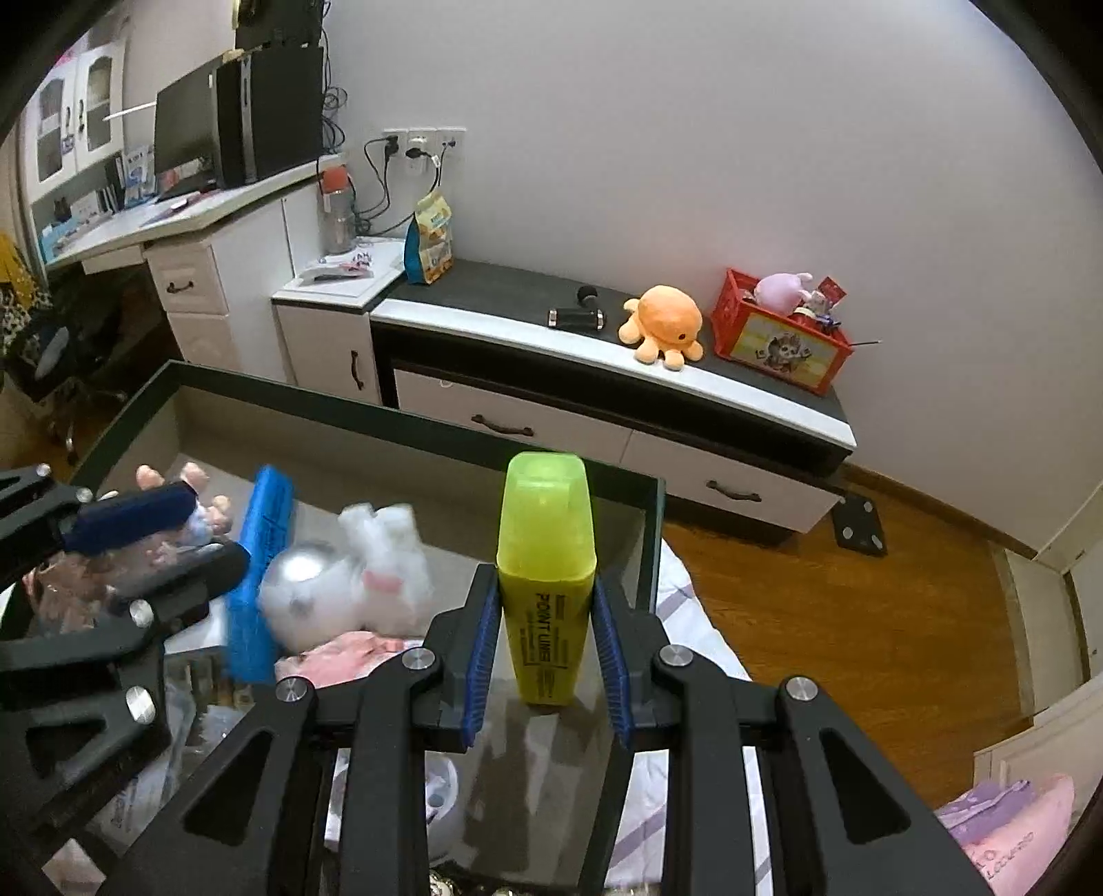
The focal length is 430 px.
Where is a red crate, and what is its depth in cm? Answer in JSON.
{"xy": [780, 338], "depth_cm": 83.5}
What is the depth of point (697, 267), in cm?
96.4
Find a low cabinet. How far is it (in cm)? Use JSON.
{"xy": [621, 407], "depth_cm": 90.6}
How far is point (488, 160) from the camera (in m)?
0.861
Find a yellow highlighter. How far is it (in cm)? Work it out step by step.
Pixel: (549, 566)
Opposite edges: (498, 575), (593, 585)
Size in the image = √((593 - 498)² + (585 - 575)²) = 96 px
Physical size ≈ 2.4 cm
Depth = focal length × physical size / size in the image = 430 × 2.4 / 96 = 10.8 cm
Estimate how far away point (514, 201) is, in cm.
93.9
